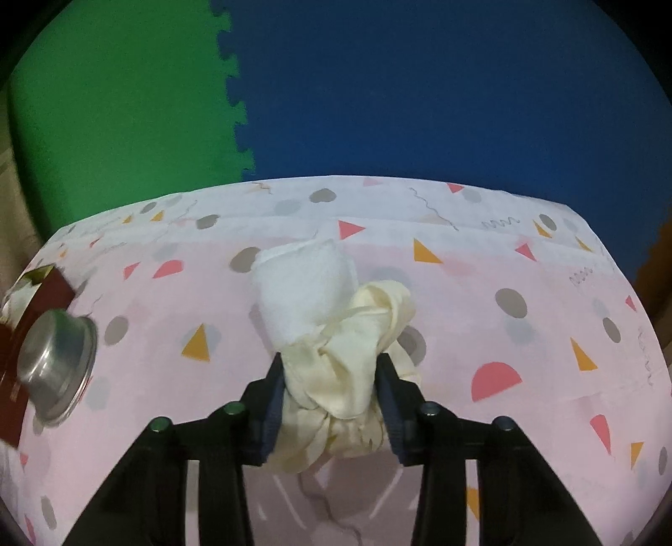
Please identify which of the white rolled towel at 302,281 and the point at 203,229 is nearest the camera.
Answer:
white rolled towel at 302,281
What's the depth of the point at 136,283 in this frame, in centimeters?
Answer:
20.7
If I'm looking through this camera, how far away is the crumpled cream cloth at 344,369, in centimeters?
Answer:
10.2
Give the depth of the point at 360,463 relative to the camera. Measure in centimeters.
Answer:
10.6
